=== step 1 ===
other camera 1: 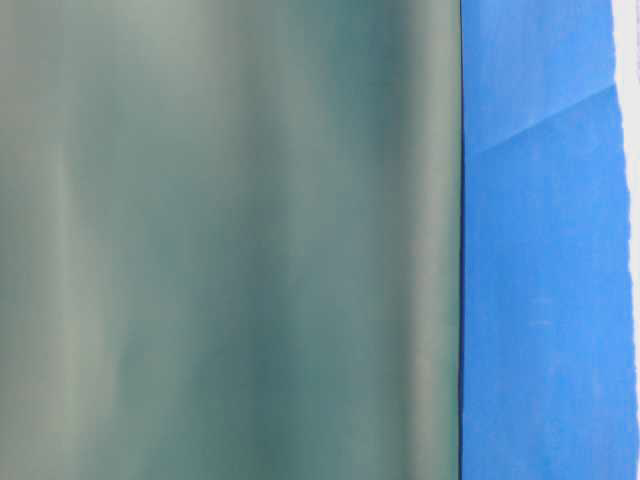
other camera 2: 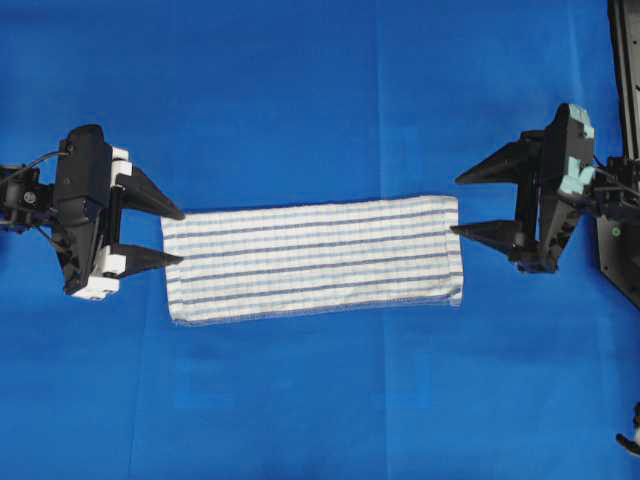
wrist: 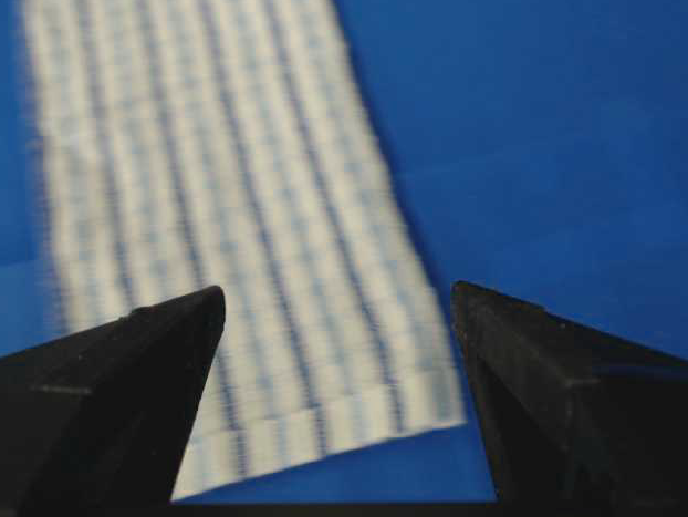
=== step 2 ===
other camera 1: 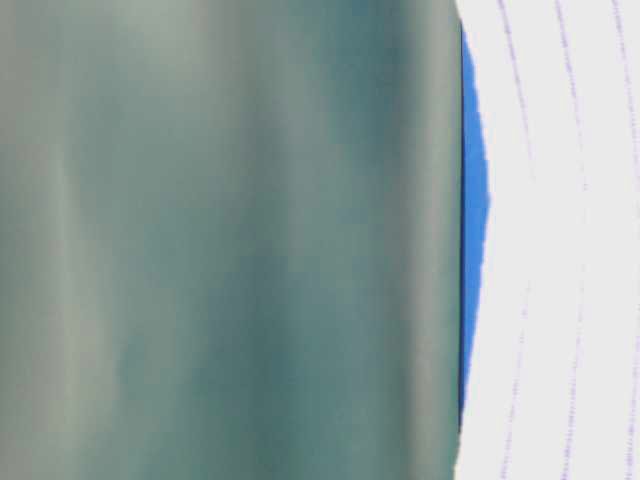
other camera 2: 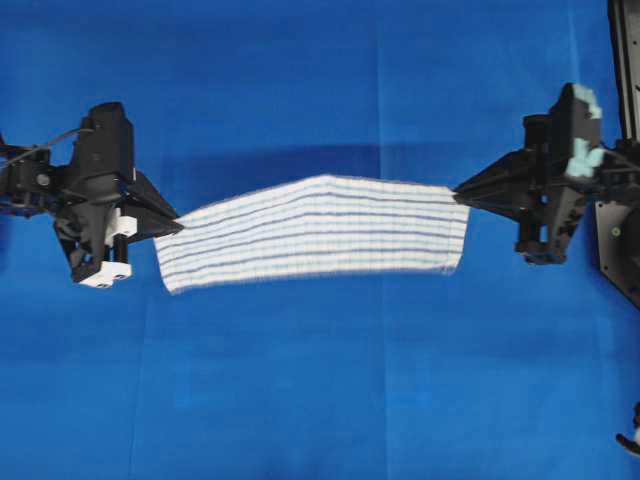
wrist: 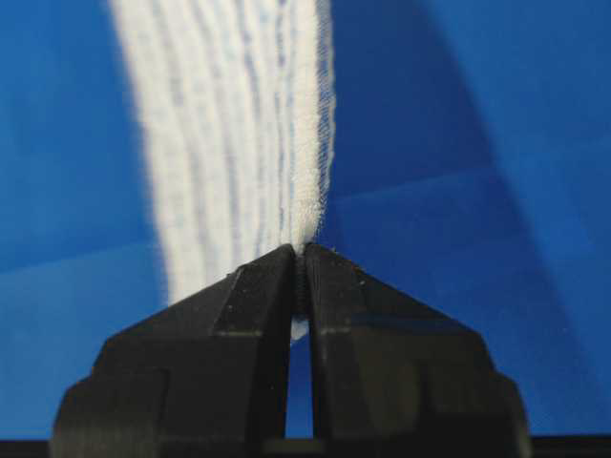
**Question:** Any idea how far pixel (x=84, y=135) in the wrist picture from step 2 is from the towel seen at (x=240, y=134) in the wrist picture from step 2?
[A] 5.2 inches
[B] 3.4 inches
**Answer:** B

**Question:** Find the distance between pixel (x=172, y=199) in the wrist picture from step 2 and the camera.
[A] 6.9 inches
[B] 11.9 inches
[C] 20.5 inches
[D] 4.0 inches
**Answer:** B

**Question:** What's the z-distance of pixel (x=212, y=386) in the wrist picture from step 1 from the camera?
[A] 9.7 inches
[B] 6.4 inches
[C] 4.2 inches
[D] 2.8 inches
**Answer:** A

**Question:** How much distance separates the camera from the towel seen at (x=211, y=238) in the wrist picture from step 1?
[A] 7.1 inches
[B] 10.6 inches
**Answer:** B

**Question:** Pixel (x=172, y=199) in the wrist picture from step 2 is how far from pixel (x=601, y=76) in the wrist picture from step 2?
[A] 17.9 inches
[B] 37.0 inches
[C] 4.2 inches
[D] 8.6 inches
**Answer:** D

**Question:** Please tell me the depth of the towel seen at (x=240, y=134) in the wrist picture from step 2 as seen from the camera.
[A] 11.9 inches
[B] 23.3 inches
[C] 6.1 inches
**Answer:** A

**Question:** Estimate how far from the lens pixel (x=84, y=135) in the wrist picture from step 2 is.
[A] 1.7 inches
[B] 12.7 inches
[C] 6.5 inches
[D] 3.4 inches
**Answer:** B

